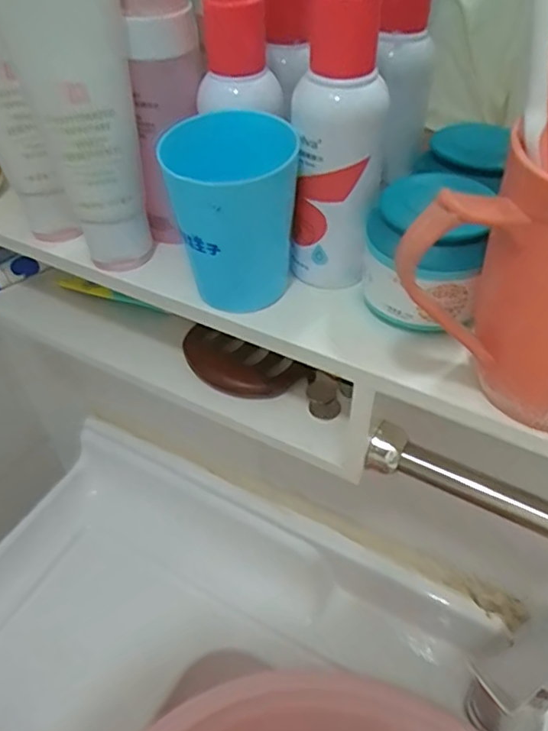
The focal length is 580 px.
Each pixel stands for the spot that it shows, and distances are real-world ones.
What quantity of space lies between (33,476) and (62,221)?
1.804ft

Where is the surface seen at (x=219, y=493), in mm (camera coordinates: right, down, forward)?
(-60, 142, 633)

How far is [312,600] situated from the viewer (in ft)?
1.922

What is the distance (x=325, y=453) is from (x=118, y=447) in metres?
0.386

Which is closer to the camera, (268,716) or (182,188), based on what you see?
(182,188)

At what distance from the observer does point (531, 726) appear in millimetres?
400

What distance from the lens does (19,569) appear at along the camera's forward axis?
622 millimetres

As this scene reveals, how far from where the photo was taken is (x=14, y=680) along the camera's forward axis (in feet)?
1.852

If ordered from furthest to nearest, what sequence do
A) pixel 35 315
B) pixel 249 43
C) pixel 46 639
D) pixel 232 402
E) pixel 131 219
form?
pixel 46 639
pixel 35 315
pixel 232 402
pixel 131 219
pixel 249 43

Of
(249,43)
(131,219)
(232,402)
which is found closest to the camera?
(249,43)

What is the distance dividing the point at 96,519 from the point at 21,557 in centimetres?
8.8

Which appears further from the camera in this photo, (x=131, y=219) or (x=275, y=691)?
(x=275, y=691)

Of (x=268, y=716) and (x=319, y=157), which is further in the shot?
(x=268, y=716)

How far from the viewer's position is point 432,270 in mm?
257

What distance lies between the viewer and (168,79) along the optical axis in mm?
296

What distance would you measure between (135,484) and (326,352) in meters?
0.451

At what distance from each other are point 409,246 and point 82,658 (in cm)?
57.7

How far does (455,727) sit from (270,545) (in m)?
0.230

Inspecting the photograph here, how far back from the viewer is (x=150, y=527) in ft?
2.154

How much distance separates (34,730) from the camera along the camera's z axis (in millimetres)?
537

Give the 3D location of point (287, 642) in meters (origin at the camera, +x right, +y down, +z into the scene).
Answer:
(0.014, 0.282, 0.585)

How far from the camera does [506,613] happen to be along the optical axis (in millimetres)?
504

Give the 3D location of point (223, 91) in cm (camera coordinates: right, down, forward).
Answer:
(-2.5, -13.6, 29.0)
